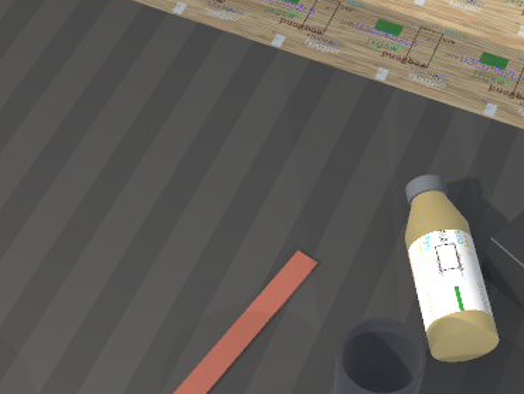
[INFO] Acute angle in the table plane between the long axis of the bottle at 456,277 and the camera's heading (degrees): 6
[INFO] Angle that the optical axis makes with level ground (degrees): 55
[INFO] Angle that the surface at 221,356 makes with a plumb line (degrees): 90
